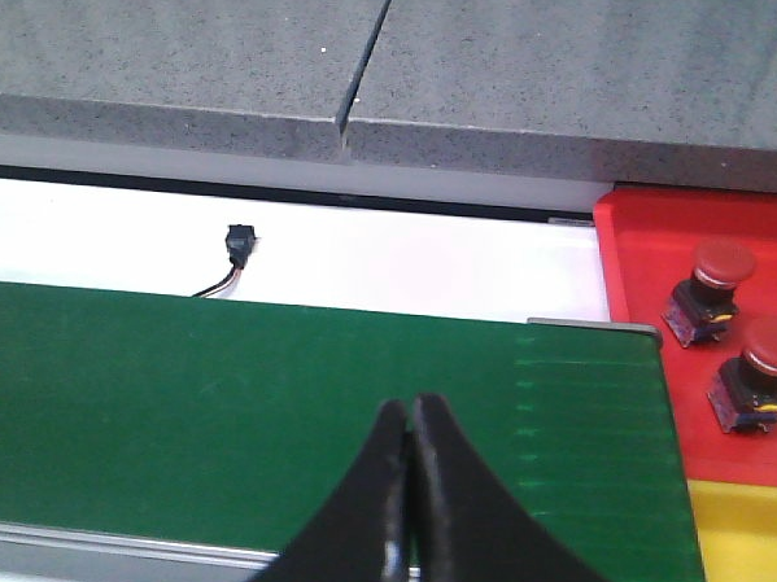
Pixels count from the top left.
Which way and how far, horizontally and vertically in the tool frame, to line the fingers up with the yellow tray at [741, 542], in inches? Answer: right by 7.2 / down by 7.7
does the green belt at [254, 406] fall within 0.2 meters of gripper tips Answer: no
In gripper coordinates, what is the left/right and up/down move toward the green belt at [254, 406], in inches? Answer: left by 3.4 / down by 4.6
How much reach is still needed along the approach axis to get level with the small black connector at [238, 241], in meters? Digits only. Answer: 0.391
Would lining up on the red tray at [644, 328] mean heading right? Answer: yes
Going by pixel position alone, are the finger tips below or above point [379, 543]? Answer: above
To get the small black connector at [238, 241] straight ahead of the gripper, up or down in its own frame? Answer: down
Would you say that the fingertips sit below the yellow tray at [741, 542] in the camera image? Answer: no
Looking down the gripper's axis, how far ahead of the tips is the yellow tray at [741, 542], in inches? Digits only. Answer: 7.4
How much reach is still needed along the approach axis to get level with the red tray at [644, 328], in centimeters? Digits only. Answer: 24.7
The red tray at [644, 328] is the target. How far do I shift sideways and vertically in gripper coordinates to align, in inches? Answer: right by 5.3 / down by 3.6
